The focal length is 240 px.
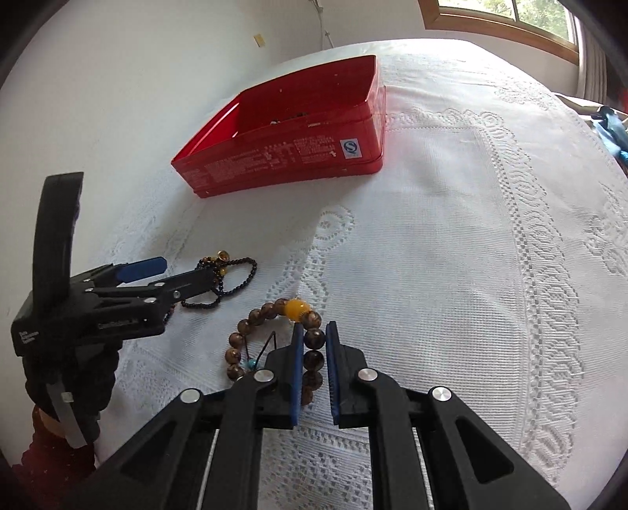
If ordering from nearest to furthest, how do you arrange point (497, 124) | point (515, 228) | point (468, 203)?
point (515, 228) → point (468, 203) → point (497, 124)

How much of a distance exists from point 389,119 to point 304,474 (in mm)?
340

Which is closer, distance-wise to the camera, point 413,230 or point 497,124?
point 413,230

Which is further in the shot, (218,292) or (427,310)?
(218,292)

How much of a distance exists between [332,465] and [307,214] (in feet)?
0.599

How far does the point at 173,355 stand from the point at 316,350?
137mm

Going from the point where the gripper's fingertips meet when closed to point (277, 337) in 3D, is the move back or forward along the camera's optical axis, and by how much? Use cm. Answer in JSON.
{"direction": "forward", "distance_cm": 2.2}

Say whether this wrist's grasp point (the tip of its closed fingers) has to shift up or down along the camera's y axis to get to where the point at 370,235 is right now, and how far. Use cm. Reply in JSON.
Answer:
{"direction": "up", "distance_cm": 5.9}

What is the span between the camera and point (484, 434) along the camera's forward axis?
42 mm

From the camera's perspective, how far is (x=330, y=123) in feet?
0.540

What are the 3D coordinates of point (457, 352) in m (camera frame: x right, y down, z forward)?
(0.078, 0.046, 0.107)

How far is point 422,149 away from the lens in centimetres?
19.5

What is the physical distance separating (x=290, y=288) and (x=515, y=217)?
177mm

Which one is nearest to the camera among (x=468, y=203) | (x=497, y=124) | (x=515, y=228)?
(x=515, y=228)

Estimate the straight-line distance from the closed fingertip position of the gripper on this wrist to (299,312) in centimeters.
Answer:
1.6

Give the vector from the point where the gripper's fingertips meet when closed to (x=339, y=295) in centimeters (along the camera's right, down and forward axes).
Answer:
(1.5, -1.9, 2.2)

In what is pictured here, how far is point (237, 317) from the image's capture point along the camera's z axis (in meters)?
0.171

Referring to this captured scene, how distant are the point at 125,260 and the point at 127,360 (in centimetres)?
19.7

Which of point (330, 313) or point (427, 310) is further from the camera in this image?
point (330, 313)

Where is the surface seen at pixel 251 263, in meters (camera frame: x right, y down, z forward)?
(-0.051, -0.004, 0.193)

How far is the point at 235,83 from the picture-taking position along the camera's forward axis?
79.9cm

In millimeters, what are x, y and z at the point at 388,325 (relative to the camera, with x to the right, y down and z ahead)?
(43, 33, 130)

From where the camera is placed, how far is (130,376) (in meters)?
0.179

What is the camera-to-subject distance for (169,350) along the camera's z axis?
0.177 meters

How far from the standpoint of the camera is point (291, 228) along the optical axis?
19.8 centimetres

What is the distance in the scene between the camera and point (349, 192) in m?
0.196

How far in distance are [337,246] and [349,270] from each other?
2.3cm
